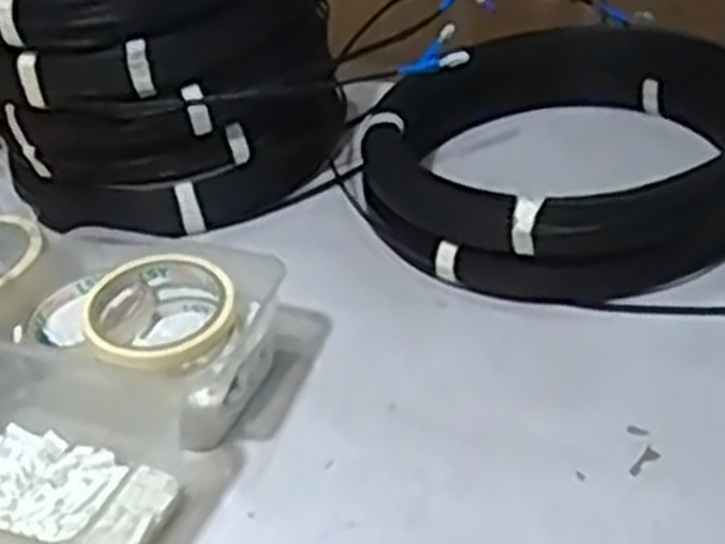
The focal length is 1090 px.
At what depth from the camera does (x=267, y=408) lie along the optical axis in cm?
67.7

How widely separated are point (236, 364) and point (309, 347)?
8.5 centimetres

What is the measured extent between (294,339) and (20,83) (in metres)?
0.275

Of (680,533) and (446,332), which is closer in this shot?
(680,533)

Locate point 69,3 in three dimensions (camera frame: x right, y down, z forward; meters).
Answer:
(-0.200, -0.183, 0.736)

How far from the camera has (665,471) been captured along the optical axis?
59.0 cm

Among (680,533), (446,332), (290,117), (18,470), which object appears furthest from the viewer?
(290,117)

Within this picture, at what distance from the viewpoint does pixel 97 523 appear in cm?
59.0

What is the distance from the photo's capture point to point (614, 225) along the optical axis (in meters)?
0.676

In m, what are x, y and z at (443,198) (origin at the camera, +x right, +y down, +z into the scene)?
(0.053, -0.048, 0.716)

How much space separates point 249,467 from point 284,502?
0.039m

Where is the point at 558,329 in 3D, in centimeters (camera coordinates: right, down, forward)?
(12.2, 3.6, 68.1)

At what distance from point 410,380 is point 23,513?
0.238 meters

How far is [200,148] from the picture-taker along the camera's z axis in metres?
0.803

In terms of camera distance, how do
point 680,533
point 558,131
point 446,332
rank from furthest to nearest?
point 558,131, point 446,332, point 680,533

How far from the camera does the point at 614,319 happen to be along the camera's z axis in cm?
68.0

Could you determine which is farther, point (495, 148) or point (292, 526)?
point (495, 148)

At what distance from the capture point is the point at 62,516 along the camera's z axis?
0.605 meters

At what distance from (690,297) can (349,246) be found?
24.5 cm

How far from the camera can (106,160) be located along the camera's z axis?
31.59 inches

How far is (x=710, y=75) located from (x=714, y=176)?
0.133 meters

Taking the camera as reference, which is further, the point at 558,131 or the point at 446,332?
the point at 558,131

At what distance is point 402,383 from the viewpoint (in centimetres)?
67.7
